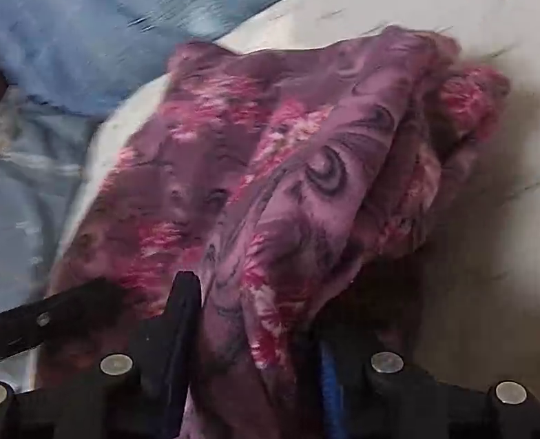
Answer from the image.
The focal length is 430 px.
Question: Can you tell me whether the spot at pixel (487, 207) or the spot at pixel (359, 379) is closer to the camera?
Answer: the spot at pixel (359, 379)

Question: closest to cam between the spot at pixel (255, 346) and the spot at pixel (419, 284)?
Answer: the spot at pixel (255, 346)

Question: Depth of the spot at pixel (360, 173) from the viewer in metres?
Answer: 0.100 m

Question: How far from the camera would you say the spot at pixel (381, 381) is in metres?
Answer: 0.075 m

Question: Could you estimate how far the spot at pixel (518, 305) is from the camera in metres?
Answer: 0.125 m

